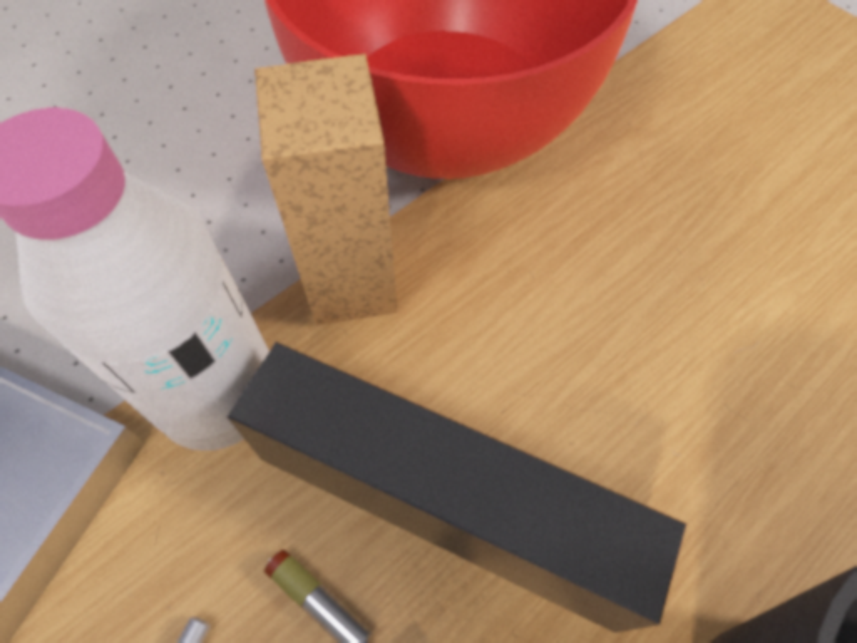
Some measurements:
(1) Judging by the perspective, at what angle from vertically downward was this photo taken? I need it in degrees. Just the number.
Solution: 28
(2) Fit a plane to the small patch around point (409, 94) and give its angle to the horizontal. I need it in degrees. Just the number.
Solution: 89
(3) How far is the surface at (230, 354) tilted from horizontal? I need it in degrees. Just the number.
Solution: 90
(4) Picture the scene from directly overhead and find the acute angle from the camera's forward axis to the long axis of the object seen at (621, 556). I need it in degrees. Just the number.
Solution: 65
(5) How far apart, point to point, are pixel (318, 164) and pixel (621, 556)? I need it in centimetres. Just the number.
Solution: 15.1
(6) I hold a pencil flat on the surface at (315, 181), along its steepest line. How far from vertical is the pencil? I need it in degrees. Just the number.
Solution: 0
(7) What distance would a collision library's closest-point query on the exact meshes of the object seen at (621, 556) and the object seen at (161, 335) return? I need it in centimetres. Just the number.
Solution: 0.7
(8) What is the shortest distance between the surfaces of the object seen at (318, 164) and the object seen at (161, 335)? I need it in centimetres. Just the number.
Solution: 2.4
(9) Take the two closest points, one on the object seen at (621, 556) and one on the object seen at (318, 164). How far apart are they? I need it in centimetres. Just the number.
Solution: 3.3
